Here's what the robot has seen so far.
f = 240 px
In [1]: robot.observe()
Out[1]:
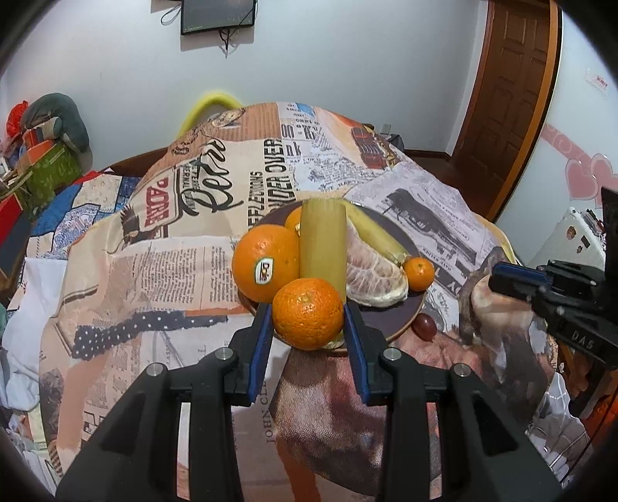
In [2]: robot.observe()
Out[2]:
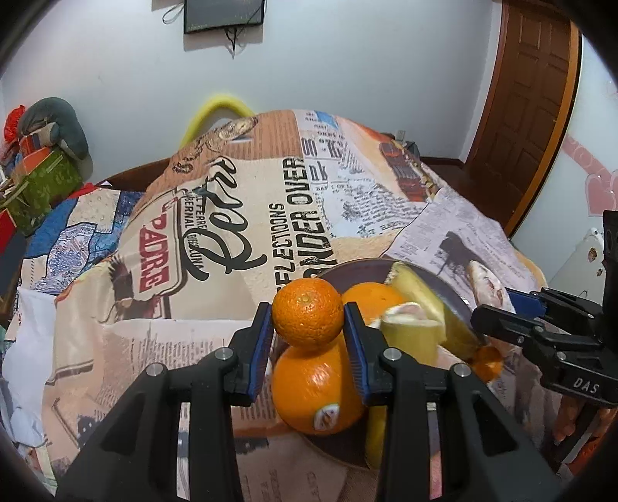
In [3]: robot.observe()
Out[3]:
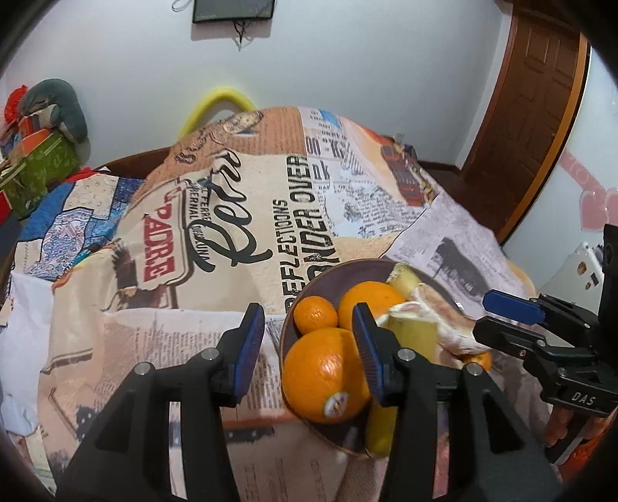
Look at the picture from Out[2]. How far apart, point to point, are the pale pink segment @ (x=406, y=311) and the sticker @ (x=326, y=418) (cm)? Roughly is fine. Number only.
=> 8
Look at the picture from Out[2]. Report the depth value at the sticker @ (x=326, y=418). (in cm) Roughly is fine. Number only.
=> 10
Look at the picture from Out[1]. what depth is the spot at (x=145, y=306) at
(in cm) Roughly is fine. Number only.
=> 18
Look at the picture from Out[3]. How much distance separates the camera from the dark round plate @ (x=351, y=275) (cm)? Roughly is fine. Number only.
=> 23
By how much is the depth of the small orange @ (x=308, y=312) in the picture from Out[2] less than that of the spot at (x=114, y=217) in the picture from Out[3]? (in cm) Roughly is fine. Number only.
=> 41
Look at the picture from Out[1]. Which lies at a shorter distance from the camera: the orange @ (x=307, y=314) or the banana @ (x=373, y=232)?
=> orange
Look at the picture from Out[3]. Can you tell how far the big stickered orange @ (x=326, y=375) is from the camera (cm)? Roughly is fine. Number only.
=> 12
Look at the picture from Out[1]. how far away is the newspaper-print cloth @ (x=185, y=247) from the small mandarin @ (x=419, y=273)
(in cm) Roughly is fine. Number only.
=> 24
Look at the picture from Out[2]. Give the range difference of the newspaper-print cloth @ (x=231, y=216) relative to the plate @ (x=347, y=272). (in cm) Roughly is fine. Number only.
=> 11
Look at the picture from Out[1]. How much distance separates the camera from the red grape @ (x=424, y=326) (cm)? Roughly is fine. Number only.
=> 19
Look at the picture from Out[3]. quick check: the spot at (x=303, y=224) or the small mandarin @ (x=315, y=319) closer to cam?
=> small mandarin @ (x=315, y=319)
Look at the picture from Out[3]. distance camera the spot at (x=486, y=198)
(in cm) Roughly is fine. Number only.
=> 166
